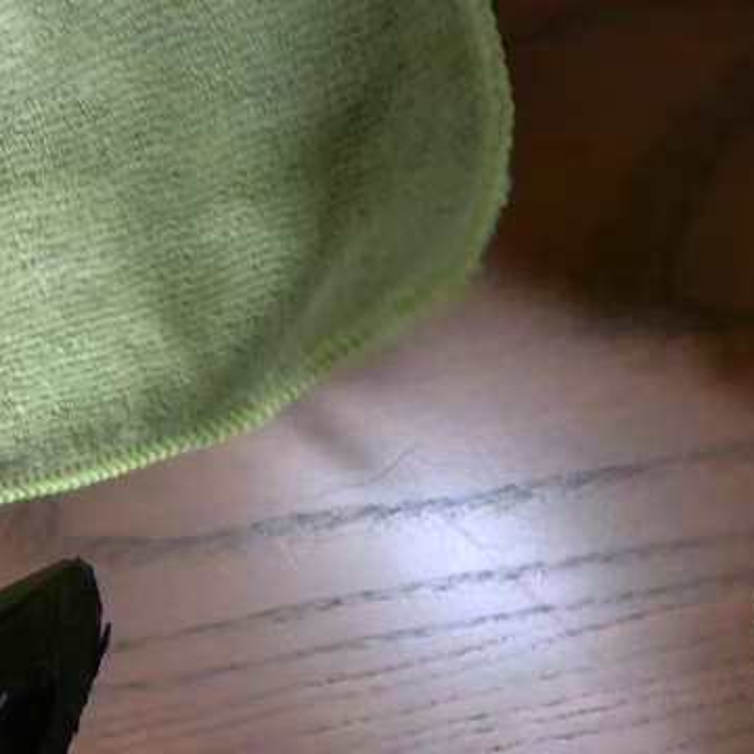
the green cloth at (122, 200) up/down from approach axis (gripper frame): 4.8 centimetres up
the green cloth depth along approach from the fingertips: 5.5 centimetres
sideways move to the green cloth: 5.6 centimetres to the left
